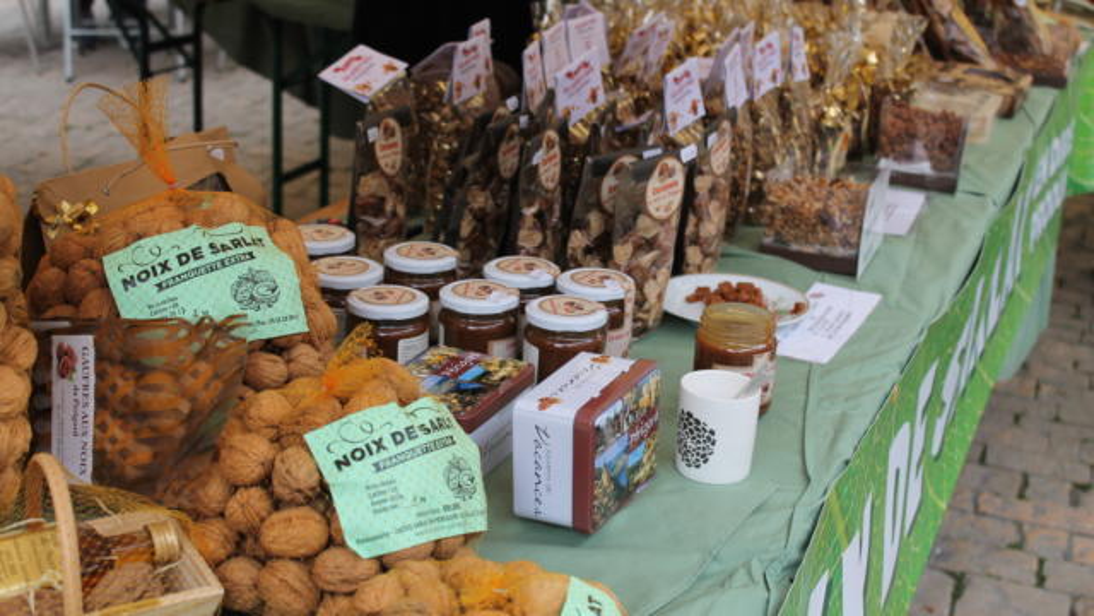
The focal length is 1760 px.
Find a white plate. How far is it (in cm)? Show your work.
Position in the image: (710, 281)
Opposite edges: (665, 291), (807, 300)
Span in pixels = √((807 - 665)² + (300 - 291)²) = 142 px
Physical span ≈ 15.7 cm
Distance from the camera = focal length × physical span / span in pixels = 1760 × 15.7 / 142 = 194.6 cm
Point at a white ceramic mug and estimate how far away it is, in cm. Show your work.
Position in the image: (717, 426)
Opposite edges: (715, 483), (717, 370)
Span in pixels = √((717 - 715)² + (483 - 370)²) = 113 px
Physical span ≈ 9.8 cm
Distance from the camera = focal length × physical span / span in pixels = 1760 × 9.8 / 113 = 152.6 cm
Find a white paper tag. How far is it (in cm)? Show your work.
Position in the image: (74, 402)
Opposite edges: (74, 334), (77, 478)
Span in pixels = √((77 - 74)² + (478 - 334)²) = 144 px
Physical span ≈ 10.6 cm
Distance from the camera = focal length × physical span / span in pixels = 1760 × 10.6 / 144 = 129.6 cm
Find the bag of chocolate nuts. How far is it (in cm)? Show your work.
Position in the image: (648, 231)
Opposite edges: (640, 334), (655, 156)
Span in pixels = √((655 - 640)² + (334 - 156)²) = 179 px
Physical span ≈ 18.2 cm
Distance from the camera = focal length × physical span / span in pixels = 1760 × 18.2 / 179 = 178.9 cm
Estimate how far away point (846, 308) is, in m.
1.985
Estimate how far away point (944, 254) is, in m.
2.186
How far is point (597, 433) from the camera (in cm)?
138.2
